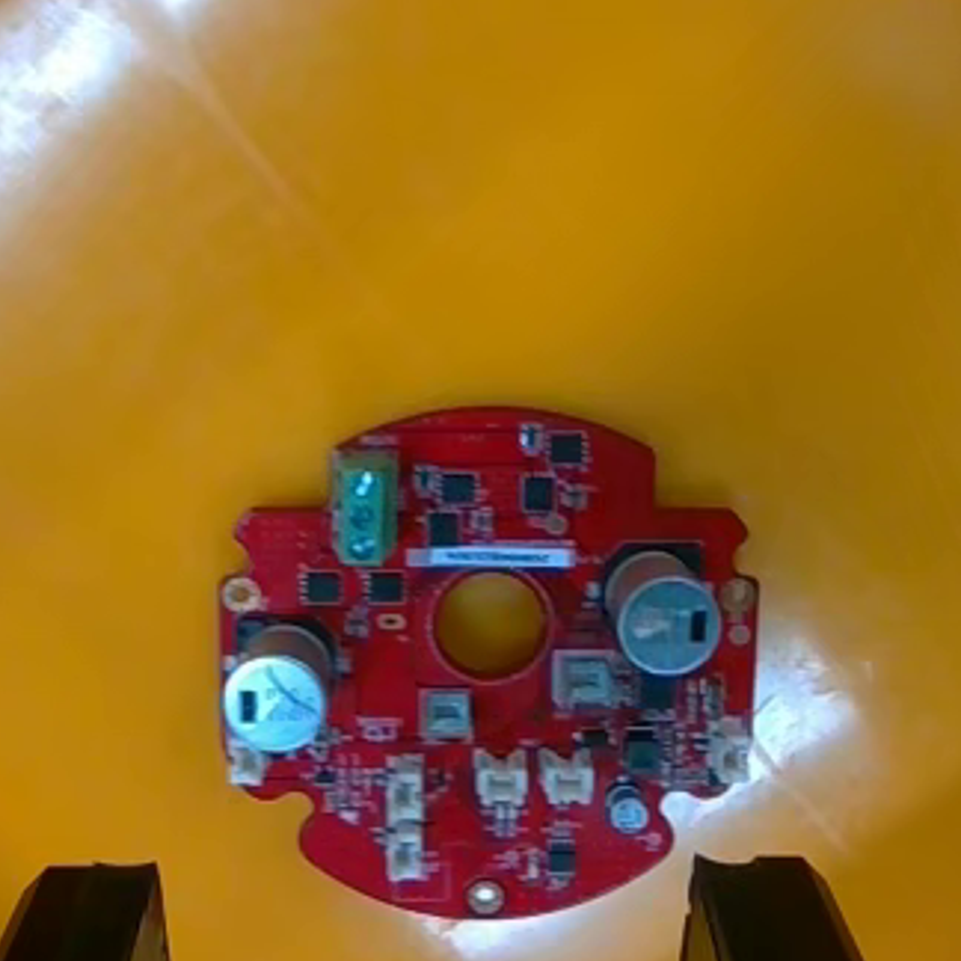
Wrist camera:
> I'm curious how wide the board at x=490, y=659 is.
around 9.1 cm
> camera to the board at x=490, y=659 distance pls
around 20.1 cm
